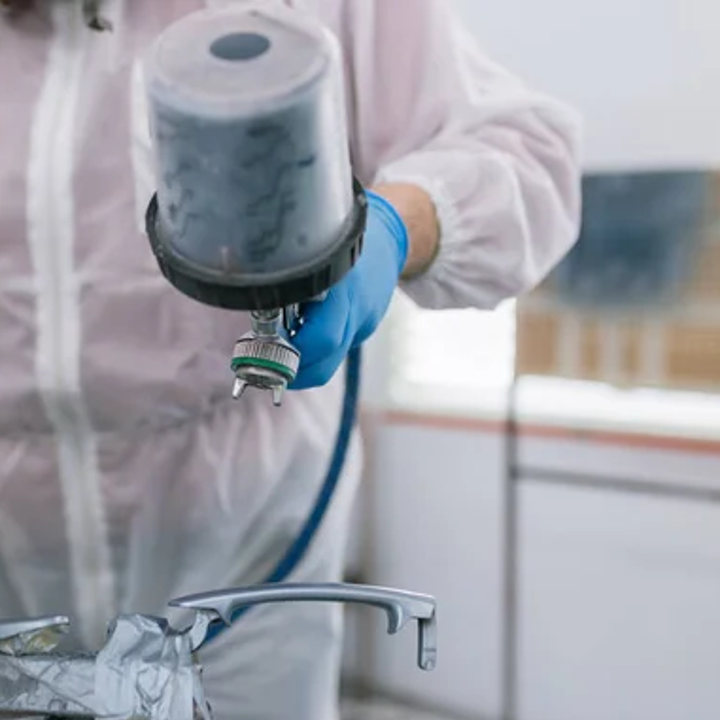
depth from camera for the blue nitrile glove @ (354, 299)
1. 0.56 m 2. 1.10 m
2. 1.10 m
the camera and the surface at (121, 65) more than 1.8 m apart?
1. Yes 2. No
2. No
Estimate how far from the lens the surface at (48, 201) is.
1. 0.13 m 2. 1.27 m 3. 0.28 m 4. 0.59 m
2. 1.27 m
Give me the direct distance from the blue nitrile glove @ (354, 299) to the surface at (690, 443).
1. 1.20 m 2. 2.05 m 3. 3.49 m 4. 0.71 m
1. 1.20 m
